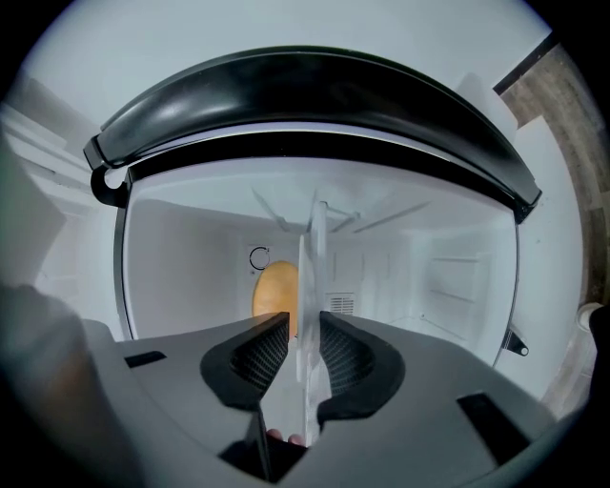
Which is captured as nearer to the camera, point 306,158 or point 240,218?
point 306,158

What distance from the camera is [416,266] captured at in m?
0.27

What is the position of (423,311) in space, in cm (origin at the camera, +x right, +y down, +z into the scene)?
(25.4, 14.9, 23.6)

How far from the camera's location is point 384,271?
0.27 metres

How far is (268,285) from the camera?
0.442 ft

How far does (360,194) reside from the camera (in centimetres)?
9.5

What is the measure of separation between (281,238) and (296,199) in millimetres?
169

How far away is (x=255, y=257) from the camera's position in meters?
0.27

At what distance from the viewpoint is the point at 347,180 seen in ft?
0.26

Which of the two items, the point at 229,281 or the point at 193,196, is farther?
the point at 229,281

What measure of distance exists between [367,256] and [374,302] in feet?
0.32

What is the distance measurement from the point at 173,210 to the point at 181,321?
0.12m

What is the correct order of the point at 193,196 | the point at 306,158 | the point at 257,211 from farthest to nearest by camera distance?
the point at 257,211, the point at 193,196, the point at 306,158

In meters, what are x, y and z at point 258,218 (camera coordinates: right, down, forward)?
(-0.051, -0.025, 0.155)

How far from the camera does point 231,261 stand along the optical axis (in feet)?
0.80

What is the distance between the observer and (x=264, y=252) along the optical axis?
269 mm

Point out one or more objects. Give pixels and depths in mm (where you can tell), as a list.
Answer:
- plate (312, 277)
- food (275, 292): 135 mm

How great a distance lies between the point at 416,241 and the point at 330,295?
223mm
